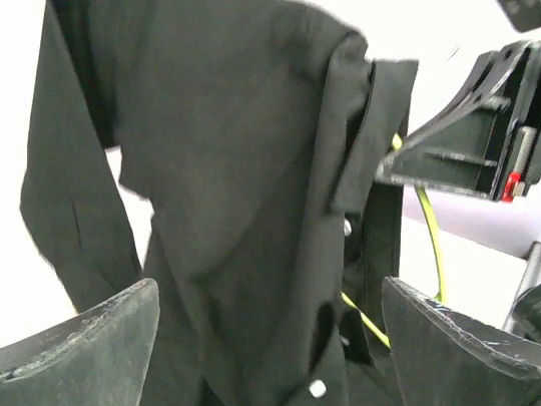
Q: How much does the wrist need to advance for the fingertips to be even with the limp black shirt at pixel [222, 200]? Give it in centimeters.
A: 12.5 centimetres
Q: sideways offset the limp black shirt at pixel [222, 200] vs gripper
Give it in centimeters.
A: 3.6 centimetres left
